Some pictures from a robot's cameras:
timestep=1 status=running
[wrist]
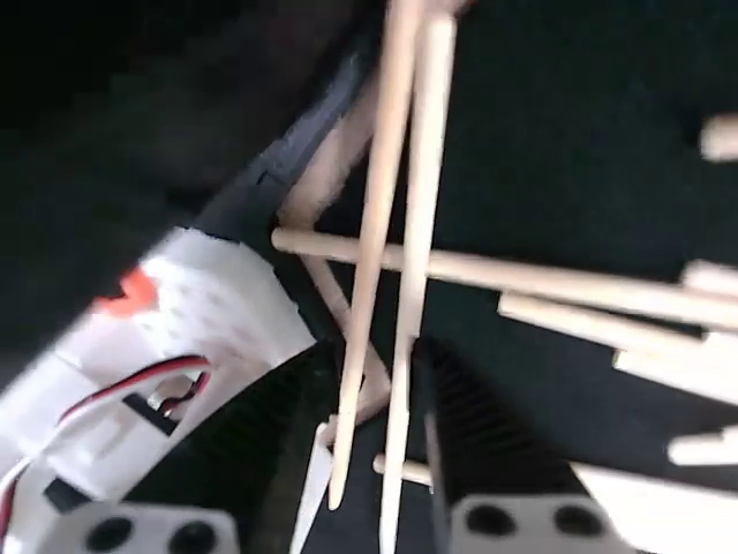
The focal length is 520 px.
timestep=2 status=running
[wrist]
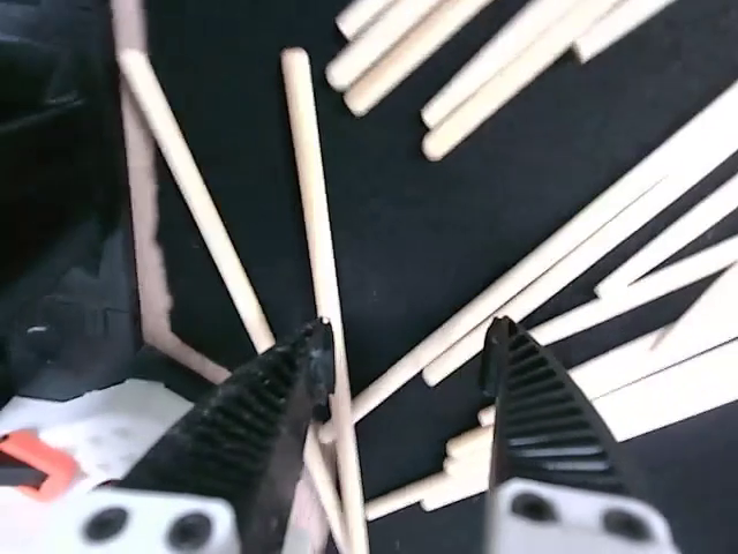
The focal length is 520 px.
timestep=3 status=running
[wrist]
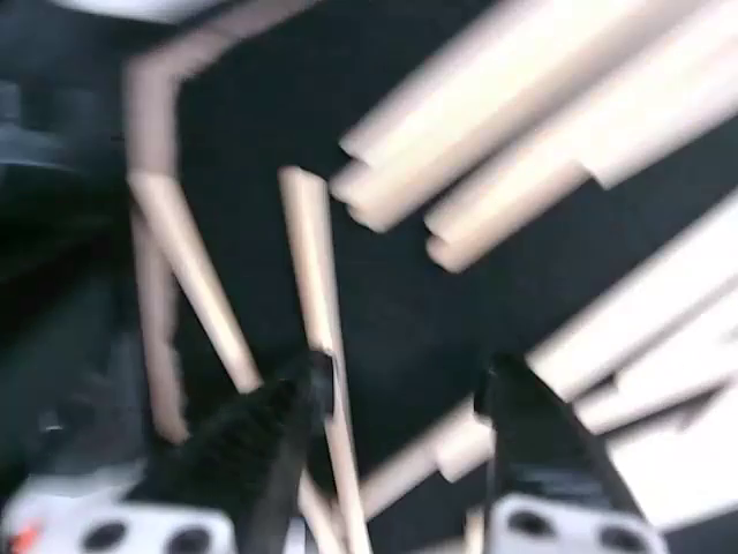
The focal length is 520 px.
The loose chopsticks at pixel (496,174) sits 112 millimetres from the camera.
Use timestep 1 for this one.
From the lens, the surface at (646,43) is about 89 millimetres away.
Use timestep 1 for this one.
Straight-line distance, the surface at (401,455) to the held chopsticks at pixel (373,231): 84 millimetres.
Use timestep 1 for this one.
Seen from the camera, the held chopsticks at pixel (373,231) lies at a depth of 120 millimetres.
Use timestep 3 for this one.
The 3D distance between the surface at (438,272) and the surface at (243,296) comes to 49 millimetres.
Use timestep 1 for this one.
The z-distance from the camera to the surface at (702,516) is 154 millimetres.
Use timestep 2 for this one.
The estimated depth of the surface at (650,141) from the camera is 123 millimetres.
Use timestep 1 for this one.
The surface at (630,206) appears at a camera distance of 106 millimetres.
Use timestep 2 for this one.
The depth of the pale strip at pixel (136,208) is 142 millimetres.
